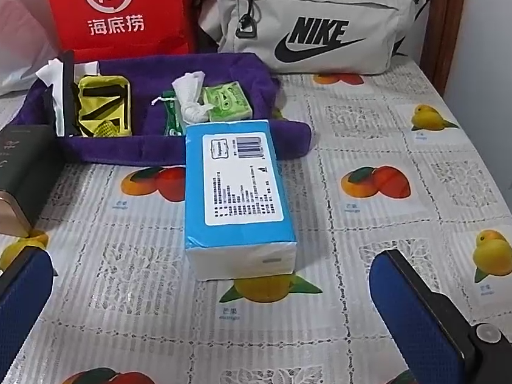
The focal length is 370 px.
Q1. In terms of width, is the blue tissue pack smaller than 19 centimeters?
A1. Yes

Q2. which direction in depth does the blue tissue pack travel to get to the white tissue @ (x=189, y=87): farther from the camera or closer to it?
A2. farther

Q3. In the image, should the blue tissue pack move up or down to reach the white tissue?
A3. up

